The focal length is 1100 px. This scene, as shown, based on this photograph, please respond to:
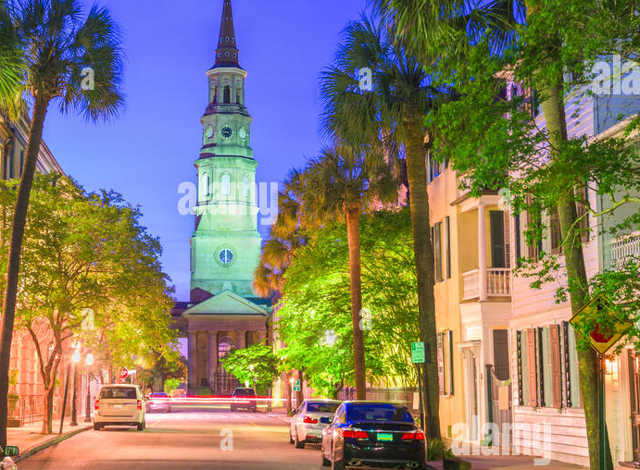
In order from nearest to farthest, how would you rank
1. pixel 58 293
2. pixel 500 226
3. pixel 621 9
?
1. pixel 621 9
2. pixel 500 226
3. pixel 58 293

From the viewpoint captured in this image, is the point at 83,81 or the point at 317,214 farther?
the point at 317,214

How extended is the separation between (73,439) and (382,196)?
13.9m

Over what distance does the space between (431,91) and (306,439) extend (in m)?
12.7

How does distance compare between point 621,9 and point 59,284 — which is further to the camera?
point 59,284

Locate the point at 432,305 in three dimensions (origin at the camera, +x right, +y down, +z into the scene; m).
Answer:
(2.76, 1.76, 27.57)

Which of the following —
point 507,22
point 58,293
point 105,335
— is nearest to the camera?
point 507,22

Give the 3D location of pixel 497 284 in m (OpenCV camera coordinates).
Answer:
(5.04, 1.42, 31.82)

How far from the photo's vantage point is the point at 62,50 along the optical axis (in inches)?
1083

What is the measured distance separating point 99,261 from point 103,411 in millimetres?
8769

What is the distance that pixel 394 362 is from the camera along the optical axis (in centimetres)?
3933

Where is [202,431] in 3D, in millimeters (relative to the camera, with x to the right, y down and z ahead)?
(-5205, 8719, 48328)

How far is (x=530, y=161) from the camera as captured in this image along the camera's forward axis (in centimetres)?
1414

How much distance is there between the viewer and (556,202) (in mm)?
13315

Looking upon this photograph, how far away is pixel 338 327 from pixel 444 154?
25.3 m

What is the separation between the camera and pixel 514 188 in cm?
1353

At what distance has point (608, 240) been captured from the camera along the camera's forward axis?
2325 centimetres

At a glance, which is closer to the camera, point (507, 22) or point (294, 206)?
point (507, 22)

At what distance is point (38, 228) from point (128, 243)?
372cm

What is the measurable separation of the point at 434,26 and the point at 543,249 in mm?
12241

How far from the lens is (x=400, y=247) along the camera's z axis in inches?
1564

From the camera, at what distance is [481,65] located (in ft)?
44.9

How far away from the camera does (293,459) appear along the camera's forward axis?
1144 inches
